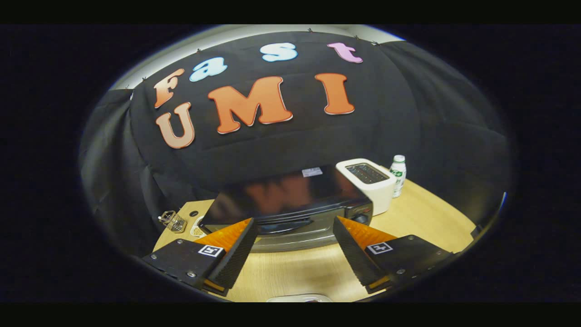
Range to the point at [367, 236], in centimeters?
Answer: 9
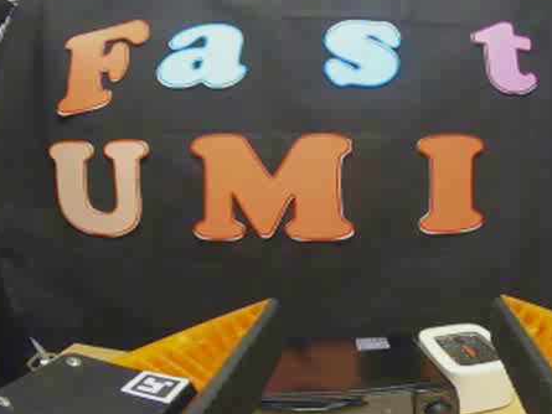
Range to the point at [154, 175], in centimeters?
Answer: 84
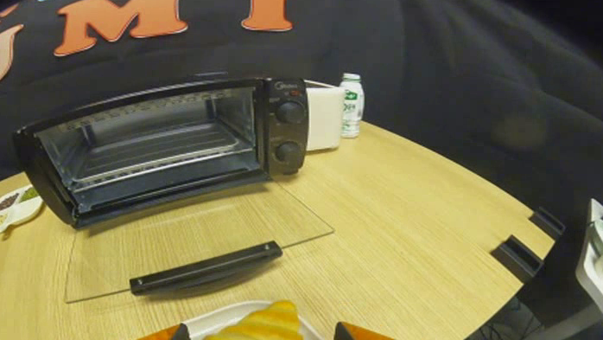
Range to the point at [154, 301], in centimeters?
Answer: 22
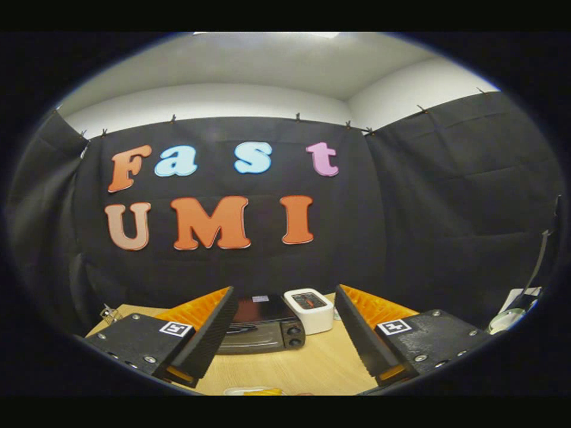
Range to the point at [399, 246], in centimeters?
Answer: 88
